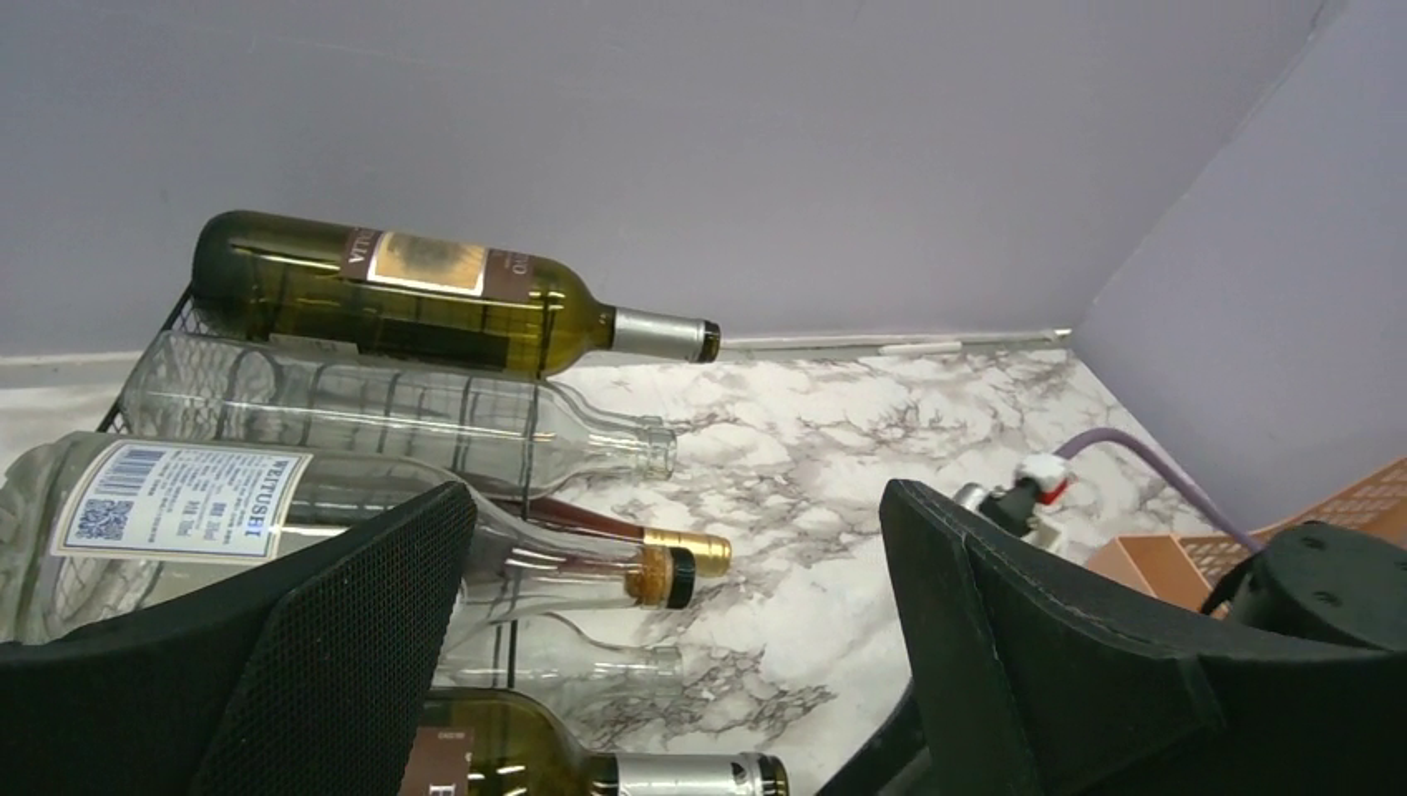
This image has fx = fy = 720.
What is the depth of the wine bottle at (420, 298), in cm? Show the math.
Real size ≈ 29.2 cm
Opposite edges: (192, 267), (718, 340)
Size in pixels = √((718 − 192)² + (340 − 267)²) = 531 px
Distance from the camera = focal length × real size ÷ size in pixels = 720 × 29.2 ÷ 531 = 39.6 cm
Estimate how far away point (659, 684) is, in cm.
45.6
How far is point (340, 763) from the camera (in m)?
0.093
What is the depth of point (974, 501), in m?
0.319
